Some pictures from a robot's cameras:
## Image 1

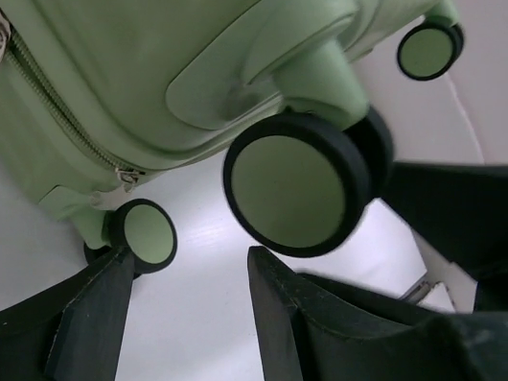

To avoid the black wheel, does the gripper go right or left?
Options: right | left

left

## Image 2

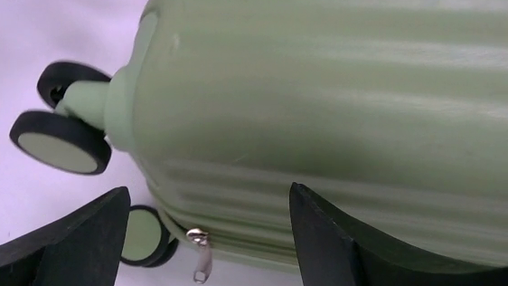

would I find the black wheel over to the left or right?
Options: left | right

left

